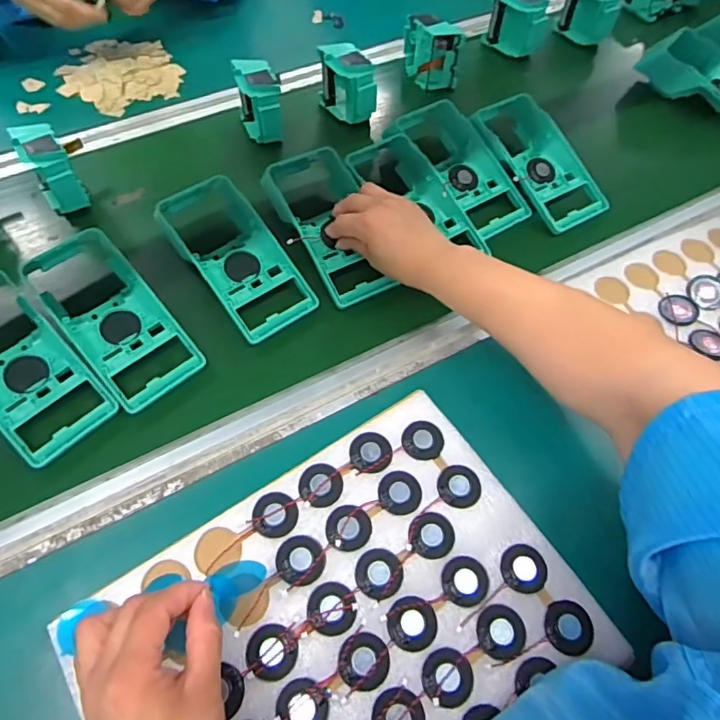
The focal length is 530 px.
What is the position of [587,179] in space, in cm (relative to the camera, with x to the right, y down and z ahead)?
(26.1, -20.7, 60.6)

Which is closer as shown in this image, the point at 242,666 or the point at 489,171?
the point at 242,666

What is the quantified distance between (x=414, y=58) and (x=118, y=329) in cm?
53.5

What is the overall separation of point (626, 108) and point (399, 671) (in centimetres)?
73.3

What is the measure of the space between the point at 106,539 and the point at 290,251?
0.298m

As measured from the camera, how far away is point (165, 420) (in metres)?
0.472

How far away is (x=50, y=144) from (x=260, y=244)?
0.766 feet

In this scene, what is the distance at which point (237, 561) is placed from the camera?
15.05 inches

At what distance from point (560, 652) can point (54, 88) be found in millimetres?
849

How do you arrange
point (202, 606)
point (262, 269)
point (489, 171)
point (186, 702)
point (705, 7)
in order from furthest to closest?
point (705, 7), point (489, 171), point (262, 269), point (202, 606), point (186, 702)

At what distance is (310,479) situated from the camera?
41.8 cm

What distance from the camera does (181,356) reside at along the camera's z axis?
47.9cm

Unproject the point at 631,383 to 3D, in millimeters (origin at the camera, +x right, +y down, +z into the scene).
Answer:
(179, 16, 349)

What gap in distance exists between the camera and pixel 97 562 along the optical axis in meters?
0.392

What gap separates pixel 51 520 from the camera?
41.2cm

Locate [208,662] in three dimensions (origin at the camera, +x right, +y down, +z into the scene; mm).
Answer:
(-84, 168, 293)

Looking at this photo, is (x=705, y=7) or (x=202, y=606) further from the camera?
(x=705, y=7)

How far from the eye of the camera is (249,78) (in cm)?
59.9

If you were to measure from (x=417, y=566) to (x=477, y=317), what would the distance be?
0.667 feet

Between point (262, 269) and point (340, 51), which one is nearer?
point (262, 269)

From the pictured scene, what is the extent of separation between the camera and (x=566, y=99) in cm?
77.0

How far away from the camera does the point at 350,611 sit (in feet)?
1.220

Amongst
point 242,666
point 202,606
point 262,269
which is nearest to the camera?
point 202,606
